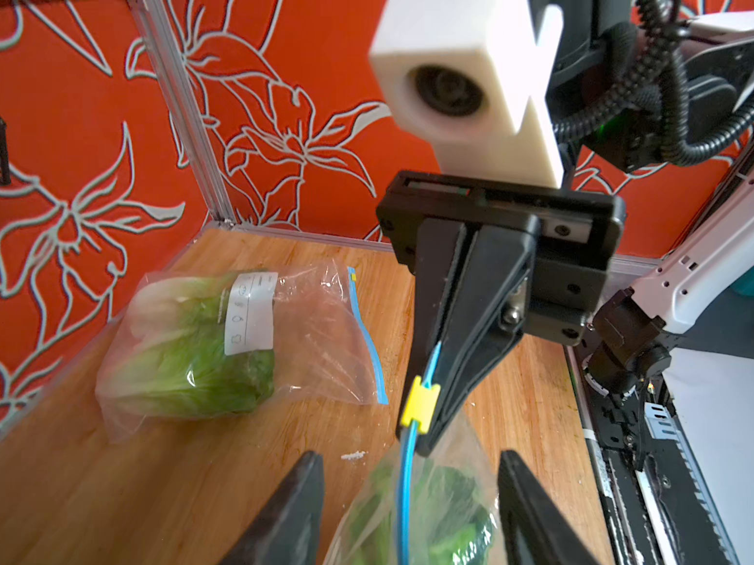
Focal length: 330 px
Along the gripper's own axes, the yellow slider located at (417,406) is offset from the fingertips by 1 millimetre to the right, 6 millimetres up and 16 millimetres forward.
